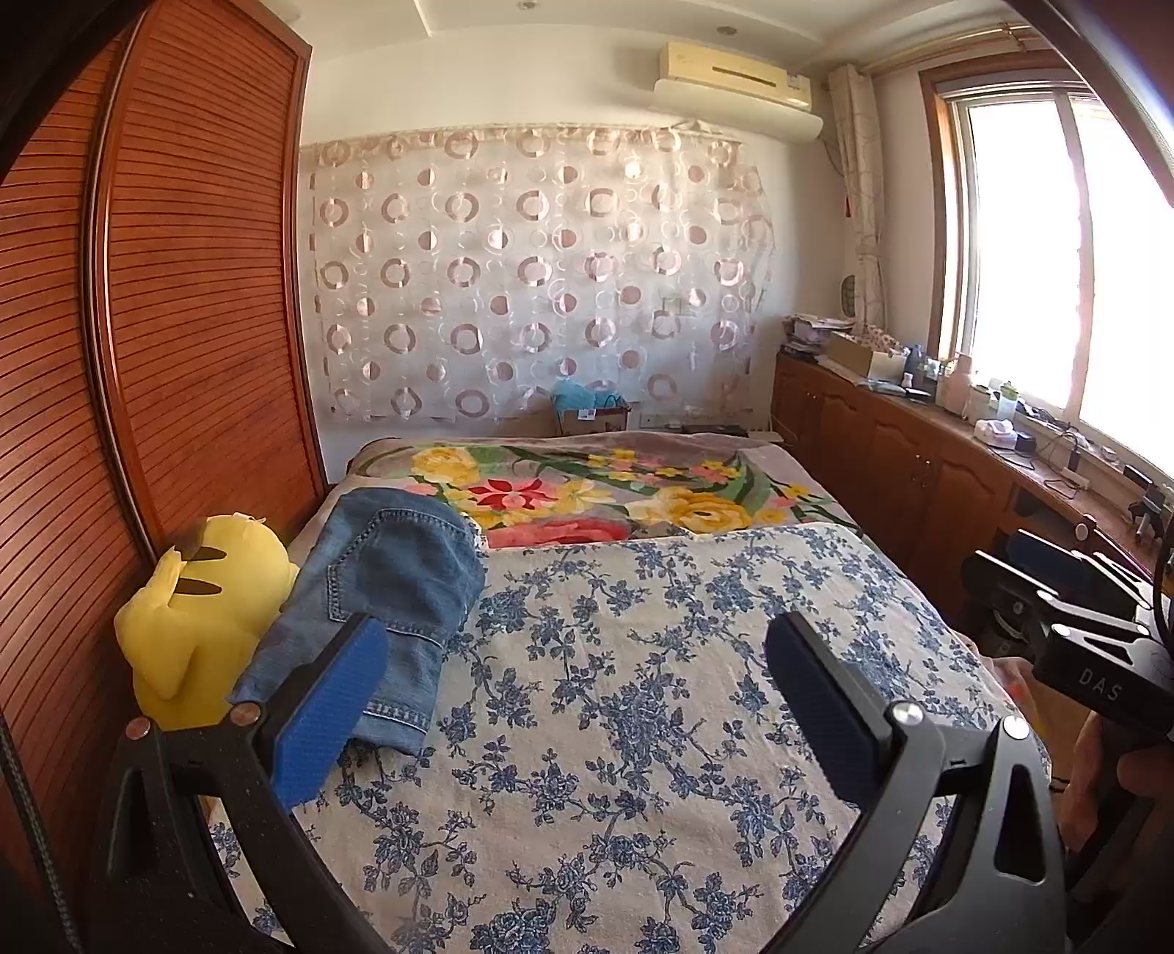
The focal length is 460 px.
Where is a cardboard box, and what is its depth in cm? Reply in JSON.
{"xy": [601, 419], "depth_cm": 198.4}
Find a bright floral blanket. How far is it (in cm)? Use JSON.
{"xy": [625, 485], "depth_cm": 126.6}
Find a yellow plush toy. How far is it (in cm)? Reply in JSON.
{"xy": [238, 558], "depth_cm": 55.0}
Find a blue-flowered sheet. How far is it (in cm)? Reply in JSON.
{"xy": [617, 783], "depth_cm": 25.6}
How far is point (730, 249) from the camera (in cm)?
188.4
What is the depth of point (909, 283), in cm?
150.5
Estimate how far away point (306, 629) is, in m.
0.247
